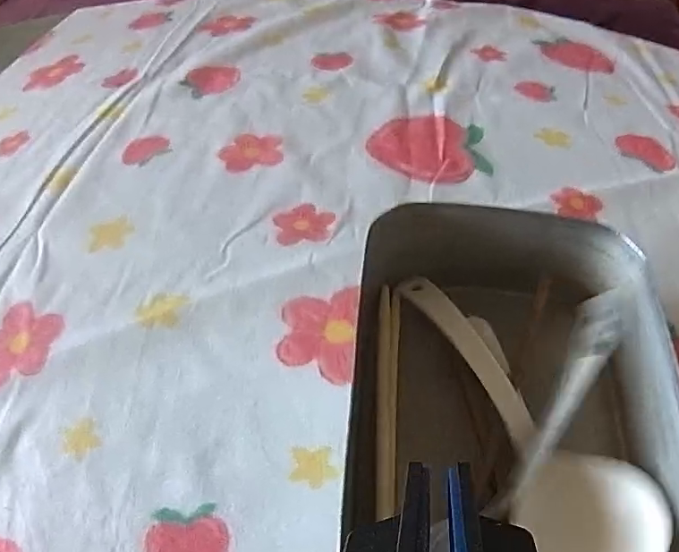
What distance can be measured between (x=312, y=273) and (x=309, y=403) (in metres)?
0.075

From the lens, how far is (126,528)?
0.639ft

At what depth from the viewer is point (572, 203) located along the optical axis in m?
0.321

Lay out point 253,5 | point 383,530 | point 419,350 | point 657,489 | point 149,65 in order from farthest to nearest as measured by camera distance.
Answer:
point 253,5 > point 149,65 > point 419,350 > point 657,489 > point 383,530

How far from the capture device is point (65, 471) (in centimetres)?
21.1

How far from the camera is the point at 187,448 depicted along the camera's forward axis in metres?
0.218

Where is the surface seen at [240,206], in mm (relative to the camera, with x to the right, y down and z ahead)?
(-59, -41, 319)

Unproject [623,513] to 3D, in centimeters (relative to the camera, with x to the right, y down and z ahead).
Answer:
(10.0, 8.5, 16.4)

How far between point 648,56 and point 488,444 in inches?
19.87

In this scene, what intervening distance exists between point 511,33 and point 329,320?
400 mm

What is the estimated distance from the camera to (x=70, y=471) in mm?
211

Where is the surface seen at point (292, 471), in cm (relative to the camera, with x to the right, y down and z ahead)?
(-2.0, 7.7, 21.1)

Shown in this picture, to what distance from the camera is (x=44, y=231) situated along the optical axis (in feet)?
1.034

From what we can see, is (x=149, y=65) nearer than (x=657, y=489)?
No

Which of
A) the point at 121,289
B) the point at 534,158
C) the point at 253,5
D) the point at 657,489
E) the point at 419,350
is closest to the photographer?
the point at 657,489

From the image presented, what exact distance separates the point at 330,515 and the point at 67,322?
170mm

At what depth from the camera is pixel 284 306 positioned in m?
0.268

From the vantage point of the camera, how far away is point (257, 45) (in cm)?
47.2

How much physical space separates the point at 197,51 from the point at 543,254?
1.247ft

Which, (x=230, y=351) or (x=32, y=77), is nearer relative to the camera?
(x=230, y=351)

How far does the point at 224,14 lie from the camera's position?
53.2 cm

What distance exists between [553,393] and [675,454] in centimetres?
7.0

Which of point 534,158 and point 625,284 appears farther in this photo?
point 534,158
